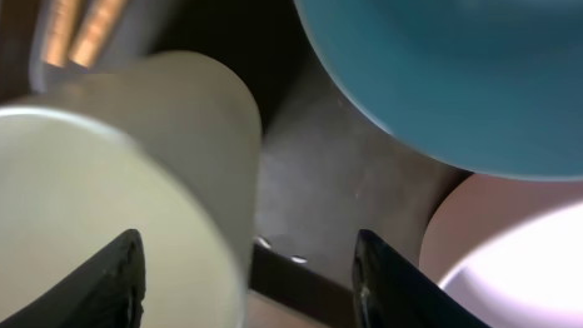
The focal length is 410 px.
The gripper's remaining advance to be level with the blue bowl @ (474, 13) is 2.3 in.
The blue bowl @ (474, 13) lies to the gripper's right.
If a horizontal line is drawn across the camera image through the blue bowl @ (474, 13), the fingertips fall below it.
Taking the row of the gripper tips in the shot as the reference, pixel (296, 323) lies below it.
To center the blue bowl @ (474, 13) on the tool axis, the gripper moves 2.9 in right and 1.9 in up.
